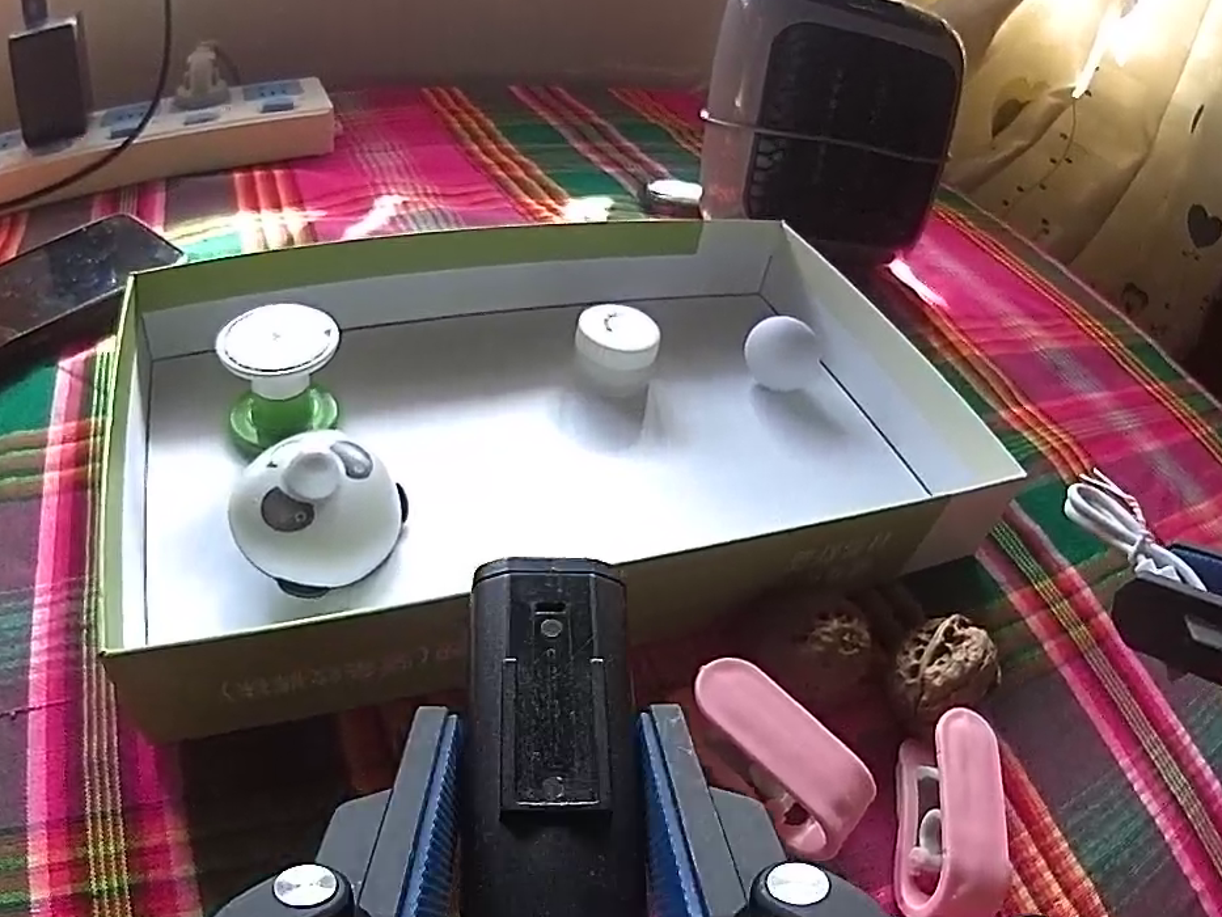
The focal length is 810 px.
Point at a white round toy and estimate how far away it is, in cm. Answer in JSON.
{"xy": [316, 512], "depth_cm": 18.6}
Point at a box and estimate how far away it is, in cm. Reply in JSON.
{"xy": [723, 489], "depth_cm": 23.6}
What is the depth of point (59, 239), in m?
0.29
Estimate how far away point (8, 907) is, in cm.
12.7
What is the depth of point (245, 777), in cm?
15.9
